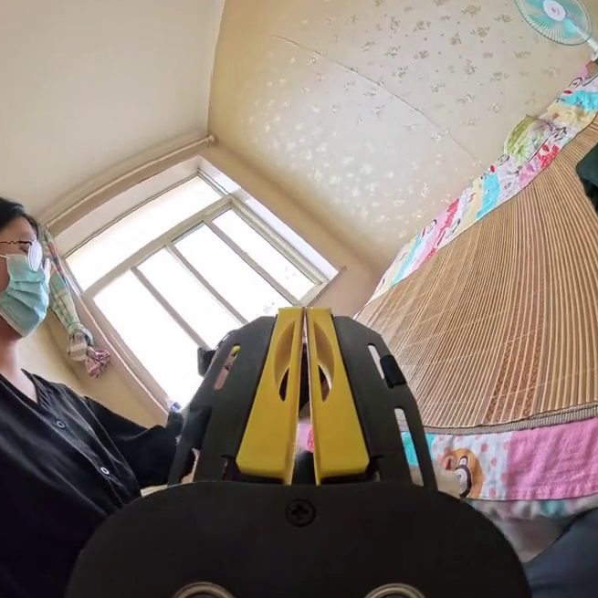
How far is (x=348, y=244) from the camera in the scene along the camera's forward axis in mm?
2267

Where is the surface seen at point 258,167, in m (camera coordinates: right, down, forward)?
(-0.403, -1.323, 2.389)

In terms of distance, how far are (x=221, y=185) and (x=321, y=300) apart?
165.3 cm

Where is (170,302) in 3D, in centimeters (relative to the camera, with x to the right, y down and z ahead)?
(-107.5, 1.9, 199.0)

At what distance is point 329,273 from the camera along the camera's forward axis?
2.276 meters

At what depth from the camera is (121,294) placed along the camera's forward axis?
74.61 inches

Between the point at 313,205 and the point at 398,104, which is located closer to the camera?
the point at 398,104

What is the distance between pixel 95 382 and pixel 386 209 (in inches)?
97.41

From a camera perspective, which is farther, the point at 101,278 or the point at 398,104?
the point at 101,278

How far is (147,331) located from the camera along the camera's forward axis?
1.829m

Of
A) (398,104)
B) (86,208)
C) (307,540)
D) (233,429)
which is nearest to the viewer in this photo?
(307,540)

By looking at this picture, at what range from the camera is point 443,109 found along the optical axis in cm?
111.2

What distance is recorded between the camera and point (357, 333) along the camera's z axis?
0.326ft

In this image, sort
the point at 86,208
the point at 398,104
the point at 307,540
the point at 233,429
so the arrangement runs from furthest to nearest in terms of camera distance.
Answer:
the point at 86,208
the point at 398,104
the point at 233,429
the point at 307,540

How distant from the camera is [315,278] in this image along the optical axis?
2324 mm

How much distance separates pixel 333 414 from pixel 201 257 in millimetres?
2371

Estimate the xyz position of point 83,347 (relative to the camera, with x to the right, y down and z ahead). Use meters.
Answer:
(-1.450, 0.299, 1.344)

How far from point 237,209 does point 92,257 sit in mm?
1520

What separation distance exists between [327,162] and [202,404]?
215.5cm

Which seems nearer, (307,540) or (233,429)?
(307,540)

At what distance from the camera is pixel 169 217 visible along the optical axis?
7.653ft

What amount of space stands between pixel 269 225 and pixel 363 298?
3.697 feet

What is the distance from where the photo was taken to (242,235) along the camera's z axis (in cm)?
241.9
